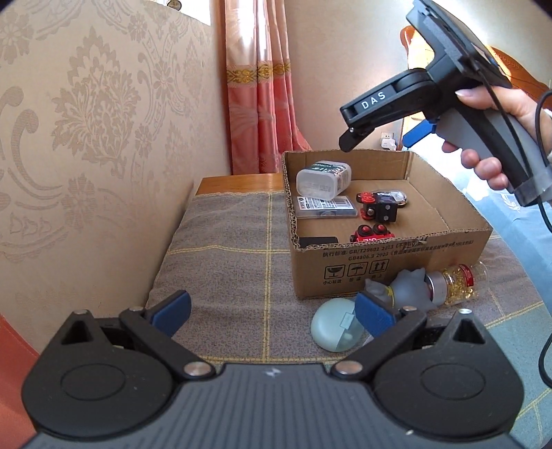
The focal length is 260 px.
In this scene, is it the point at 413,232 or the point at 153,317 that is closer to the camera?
the point at 153,317

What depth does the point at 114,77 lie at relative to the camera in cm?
19.9

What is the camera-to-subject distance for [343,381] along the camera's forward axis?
2.13 inches

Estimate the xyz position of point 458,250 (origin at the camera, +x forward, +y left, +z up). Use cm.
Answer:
(24.1, -21.5, -2.1)

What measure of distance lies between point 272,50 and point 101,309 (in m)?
0.972

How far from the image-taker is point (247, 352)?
0.229 metres

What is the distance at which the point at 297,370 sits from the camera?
0.193ft

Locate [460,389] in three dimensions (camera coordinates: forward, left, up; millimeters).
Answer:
(41, -46, -39)

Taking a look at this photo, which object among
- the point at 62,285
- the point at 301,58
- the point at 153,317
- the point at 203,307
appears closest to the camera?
the point at 153,317

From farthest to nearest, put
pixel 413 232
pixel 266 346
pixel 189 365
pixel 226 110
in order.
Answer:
pixel 226 110
pixel 413 232
pixel 266 346
pixel 189 365

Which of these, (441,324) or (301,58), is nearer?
(441,324)

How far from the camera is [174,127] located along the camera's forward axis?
0.391 m

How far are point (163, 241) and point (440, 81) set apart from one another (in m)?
0.381

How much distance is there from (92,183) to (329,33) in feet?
4.605

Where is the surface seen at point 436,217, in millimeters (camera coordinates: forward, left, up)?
(349, -259, 23)

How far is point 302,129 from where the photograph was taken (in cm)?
138.7

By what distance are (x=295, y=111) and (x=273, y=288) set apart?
1279 millimetres

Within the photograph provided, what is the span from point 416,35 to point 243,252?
1.489 metres

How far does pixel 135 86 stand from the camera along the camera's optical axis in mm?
245

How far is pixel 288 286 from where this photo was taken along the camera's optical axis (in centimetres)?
29.1

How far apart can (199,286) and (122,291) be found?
90mm

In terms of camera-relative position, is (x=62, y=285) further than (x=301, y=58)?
No

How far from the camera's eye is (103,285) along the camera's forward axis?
0.665ft
